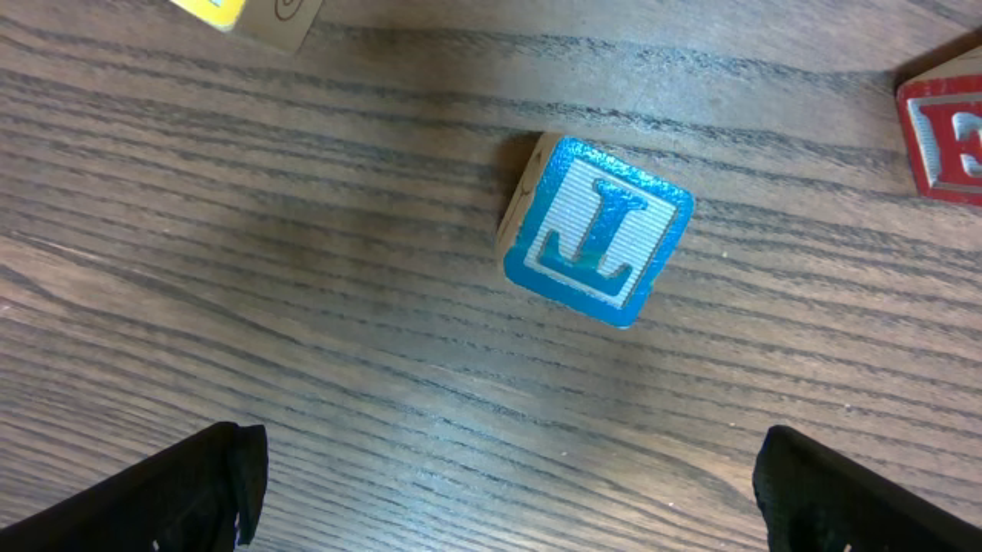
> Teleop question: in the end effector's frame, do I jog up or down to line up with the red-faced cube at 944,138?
Shift up.
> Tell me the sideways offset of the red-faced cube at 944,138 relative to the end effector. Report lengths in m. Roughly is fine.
Maybe 0.10 meters right.
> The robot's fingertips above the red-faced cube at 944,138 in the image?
No.
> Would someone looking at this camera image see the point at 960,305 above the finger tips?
Yes.
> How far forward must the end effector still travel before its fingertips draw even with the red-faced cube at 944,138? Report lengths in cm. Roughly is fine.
The red-faced cube at 944,138: 4 centimeters.
